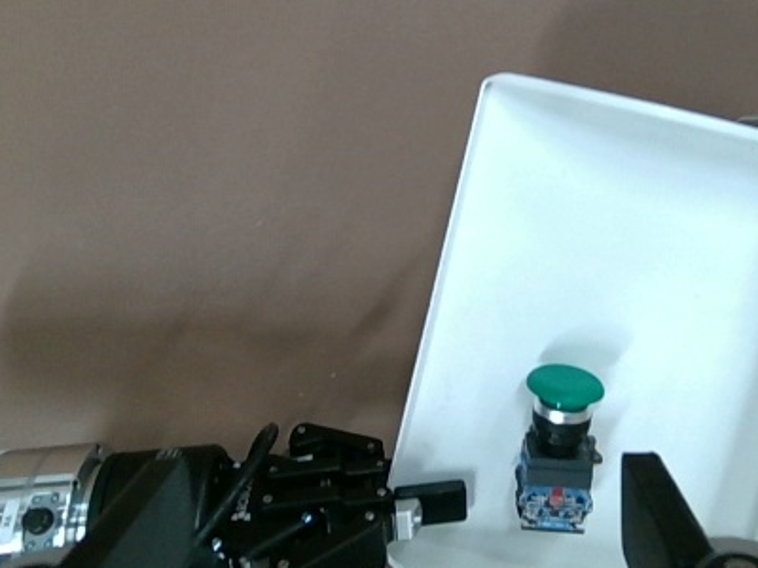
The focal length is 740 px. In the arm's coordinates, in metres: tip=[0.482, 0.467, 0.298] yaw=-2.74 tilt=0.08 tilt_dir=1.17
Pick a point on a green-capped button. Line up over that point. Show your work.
Green-capped button: at (559, 387)
Going straight down, the gripper lands at: (452, 245)
Gap right in the picture ≈ 0.054 m
Gap up in the picture ≈ -0.067 m
Picture right, in the arm's axes = (cos(yaw), sin(yaw)) = (cos(-2.74), sin(-2.74)) = (-0.920, -0.391)
Picture up, in the arm's axes = (-sin(yaw), cos(yaw)) = (0.391, -0.920)
Move = gap right × picture right + gap up × picture up = 0.054 × (-0.920, -0.391) + (-0.067) × (0.391, -0.920) = (-0.076, 0.041) m
Goal = tip + move = (0.482, 0.467) + (-0.076, 0.041) = (0.406, 0.508) m
Length of the move = √((-0.076)² + 0.041²) = 0.086 m
Lined up to begin with (within 0.02 m)? 0.086 ≥ 0.02, so no
